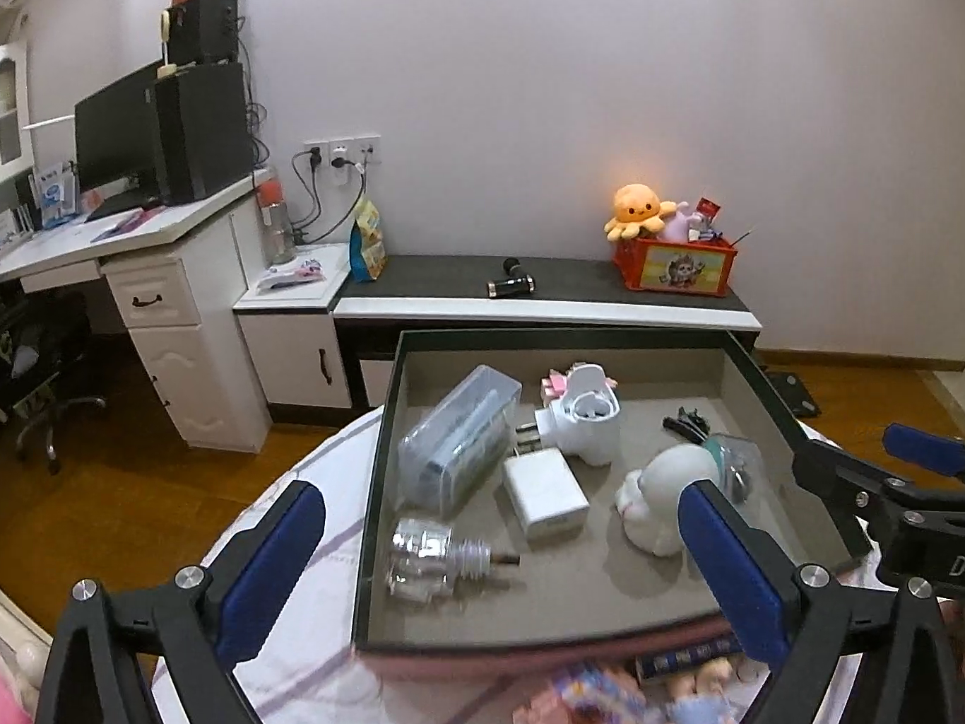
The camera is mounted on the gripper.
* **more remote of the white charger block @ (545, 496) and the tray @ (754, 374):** The tray.
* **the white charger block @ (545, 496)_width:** 4.2cm.
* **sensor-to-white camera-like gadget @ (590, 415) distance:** 27.8cm.
